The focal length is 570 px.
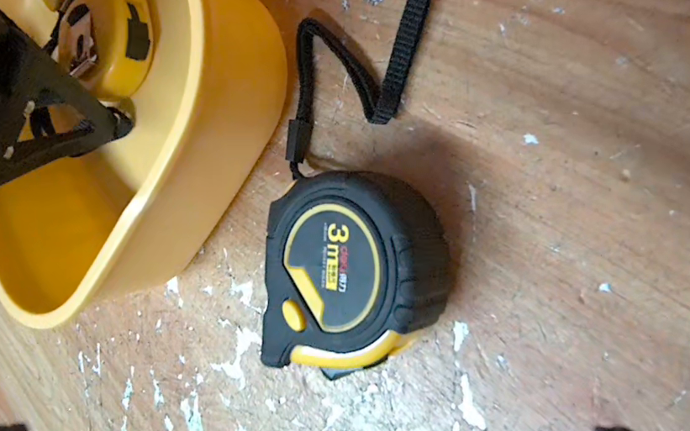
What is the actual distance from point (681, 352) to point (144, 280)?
0.624 feet

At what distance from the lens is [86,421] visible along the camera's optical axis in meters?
0.32

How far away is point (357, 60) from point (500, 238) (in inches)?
3.34

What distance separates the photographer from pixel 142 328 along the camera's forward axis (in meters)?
0.29

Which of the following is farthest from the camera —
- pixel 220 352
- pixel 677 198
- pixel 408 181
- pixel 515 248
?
pixel 220 352

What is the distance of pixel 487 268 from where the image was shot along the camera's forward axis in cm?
19.6

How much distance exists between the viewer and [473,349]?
20.0 cm

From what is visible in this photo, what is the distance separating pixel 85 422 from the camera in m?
0.32

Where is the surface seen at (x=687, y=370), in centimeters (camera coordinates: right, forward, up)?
(9.4, 16.7, -3.9)

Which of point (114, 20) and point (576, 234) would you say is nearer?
point (576, 234)

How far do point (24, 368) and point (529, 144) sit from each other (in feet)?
1.06

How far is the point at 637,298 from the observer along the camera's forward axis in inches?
6.80

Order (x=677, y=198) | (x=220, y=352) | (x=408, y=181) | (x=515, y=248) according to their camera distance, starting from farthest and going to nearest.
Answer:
(x=220, y=352) → (x=408, y=181) → (x=515, y=248) → (x=677, y=198)

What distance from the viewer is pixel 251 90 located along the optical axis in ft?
0.69

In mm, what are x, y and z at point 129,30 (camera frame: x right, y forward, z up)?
(-109, 270, 87)

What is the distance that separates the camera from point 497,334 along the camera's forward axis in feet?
0.64

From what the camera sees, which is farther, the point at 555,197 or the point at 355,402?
the point at 355,402

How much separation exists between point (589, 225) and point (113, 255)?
0.523 feet

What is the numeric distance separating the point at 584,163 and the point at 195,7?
5.30 inches

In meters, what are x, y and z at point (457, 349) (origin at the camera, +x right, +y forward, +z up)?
(0.038, 0.203, -0.041)

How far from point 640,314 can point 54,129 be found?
24.6 centimetres

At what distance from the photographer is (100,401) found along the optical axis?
0.31m

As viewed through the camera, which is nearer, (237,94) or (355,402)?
(237,94)
